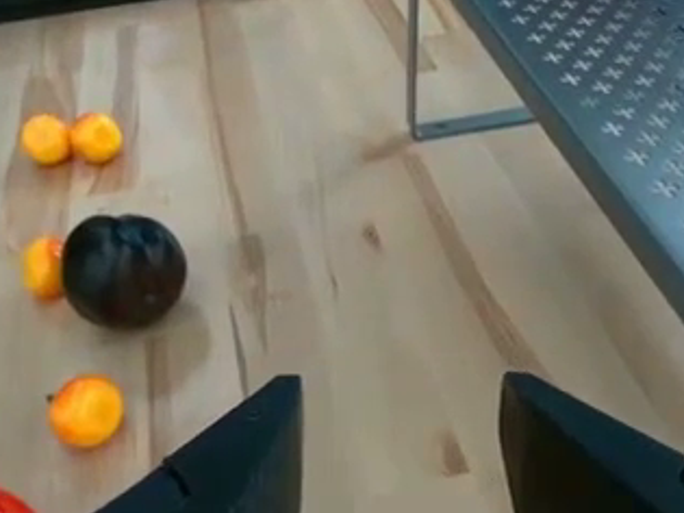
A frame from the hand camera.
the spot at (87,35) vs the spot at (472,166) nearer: spot at (472,166)
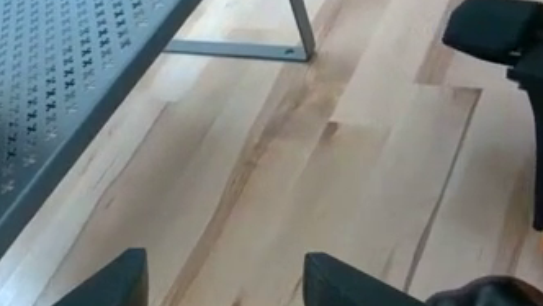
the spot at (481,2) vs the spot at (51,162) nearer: spot at (51,162)
